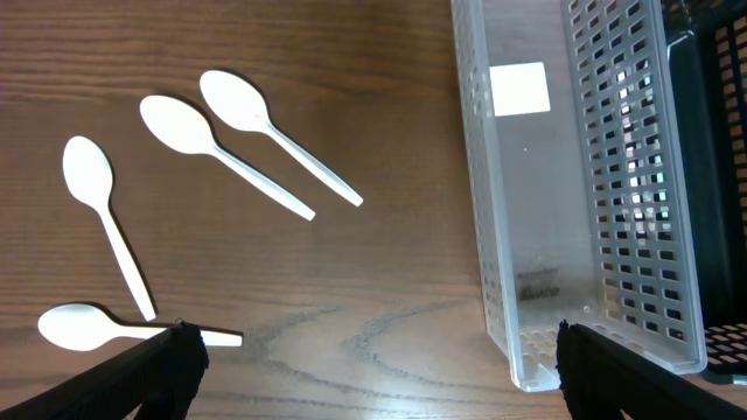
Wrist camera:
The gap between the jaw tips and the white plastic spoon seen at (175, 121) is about 30.2 centimetres.
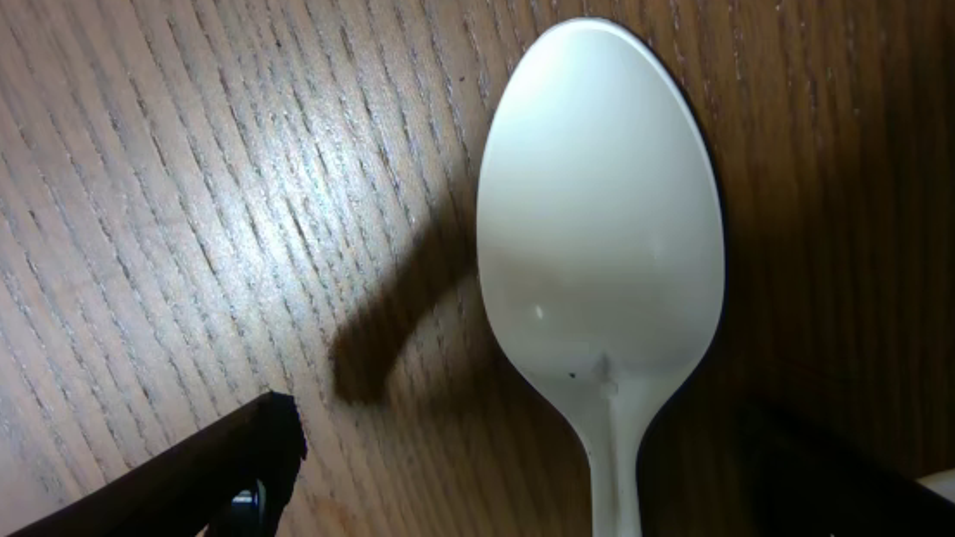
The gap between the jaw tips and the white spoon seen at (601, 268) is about 3.2 centimetres.
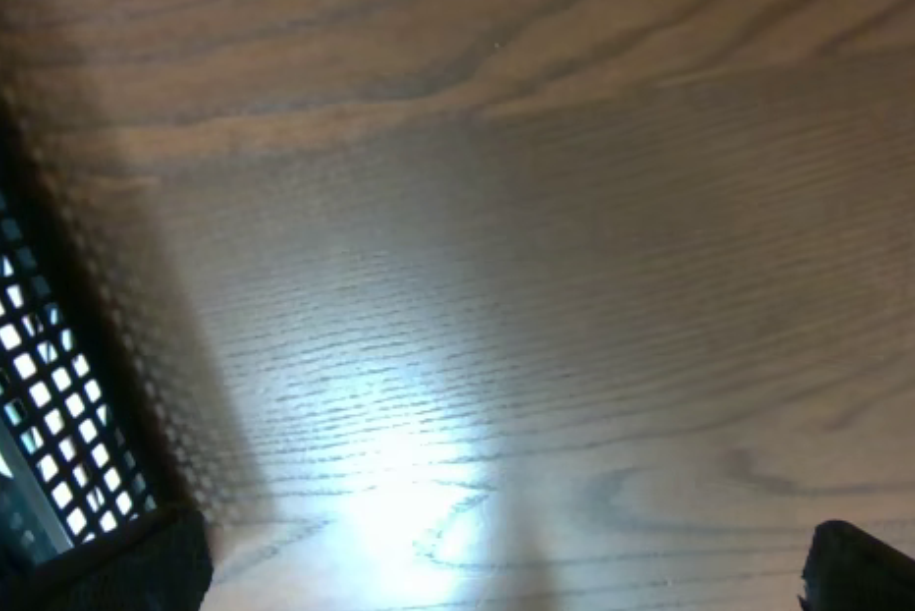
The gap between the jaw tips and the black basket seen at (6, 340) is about 23.1 centimetres.
